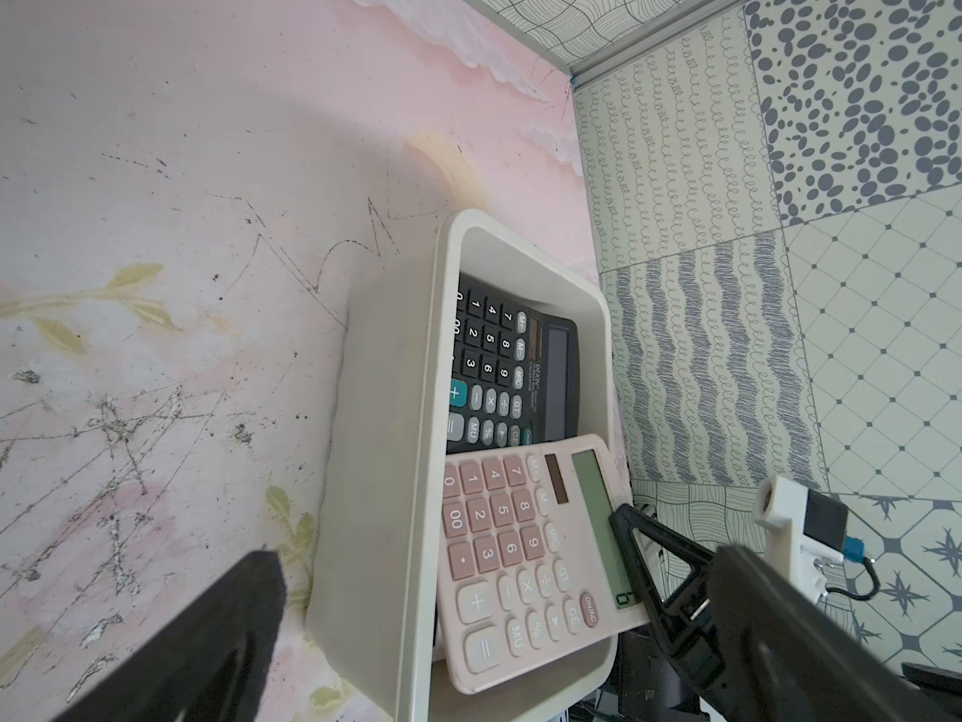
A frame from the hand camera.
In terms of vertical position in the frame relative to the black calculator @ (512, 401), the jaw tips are further down.
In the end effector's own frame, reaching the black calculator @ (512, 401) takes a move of 0.5 inches right, 5.0 inches down and 8.9 inches forward.
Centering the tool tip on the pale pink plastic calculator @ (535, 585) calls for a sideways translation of 0.9 inches right.
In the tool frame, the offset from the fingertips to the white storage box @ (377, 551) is 2.7 inches left, 5.7 inches down and 4.6 inches forward.
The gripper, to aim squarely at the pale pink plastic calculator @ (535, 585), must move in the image down.
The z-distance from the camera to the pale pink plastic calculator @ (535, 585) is 11.0 inches.
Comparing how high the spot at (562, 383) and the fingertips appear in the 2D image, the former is higher.
